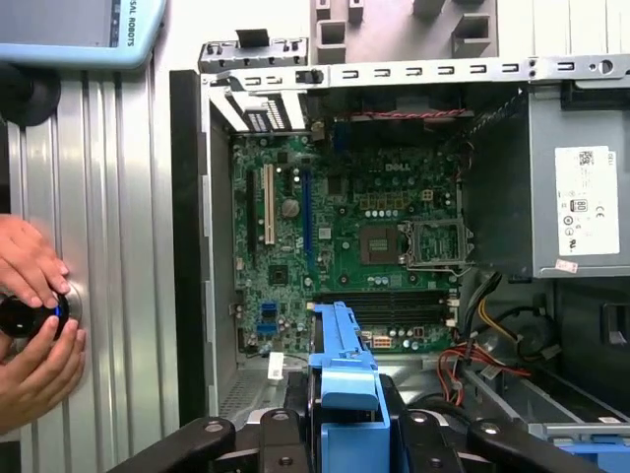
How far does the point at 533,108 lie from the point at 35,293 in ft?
1.631

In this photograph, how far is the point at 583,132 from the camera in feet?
0.907

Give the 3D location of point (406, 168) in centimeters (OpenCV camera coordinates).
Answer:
(9.8, -7.9, 41.9)

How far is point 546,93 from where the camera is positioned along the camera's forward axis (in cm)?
27.7

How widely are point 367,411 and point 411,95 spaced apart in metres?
0.227

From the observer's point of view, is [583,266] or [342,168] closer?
[583,266]

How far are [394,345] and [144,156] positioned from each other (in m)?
0.357

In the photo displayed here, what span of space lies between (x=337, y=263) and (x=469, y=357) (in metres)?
0.162

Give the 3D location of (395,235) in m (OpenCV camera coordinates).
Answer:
(0.086, -0.007, 0.419)

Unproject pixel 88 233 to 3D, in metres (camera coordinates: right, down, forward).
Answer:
(-0.268, -0.010, 0.456)

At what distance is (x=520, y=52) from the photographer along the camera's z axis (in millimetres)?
435

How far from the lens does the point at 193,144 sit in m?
0.273

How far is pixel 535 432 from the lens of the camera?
0.275m

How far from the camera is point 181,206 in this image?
10.73 inches

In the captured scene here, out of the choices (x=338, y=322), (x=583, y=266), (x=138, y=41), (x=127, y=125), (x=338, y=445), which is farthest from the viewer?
(x=127, y=125)

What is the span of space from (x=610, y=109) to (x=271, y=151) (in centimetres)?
30.0

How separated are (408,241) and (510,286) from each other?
0.411 ft

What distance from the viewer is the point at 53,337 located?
16.56 inches

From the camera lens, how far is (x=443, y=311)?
1.349 ft

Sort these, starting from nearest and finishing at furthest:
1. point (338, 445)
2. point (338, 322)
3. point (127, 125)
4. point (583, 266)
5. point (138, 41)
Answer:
point (338, 445)
point (338, 322)
point (583, 266)
point (138, 41)
point (127, 125)

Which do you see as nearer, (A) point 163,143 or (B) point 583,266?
(B) point 583,266

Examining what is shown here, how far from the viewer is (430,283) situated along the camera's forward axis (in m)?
0.420

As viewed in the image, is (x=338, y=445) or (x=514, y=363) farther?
(x=514, y=363)
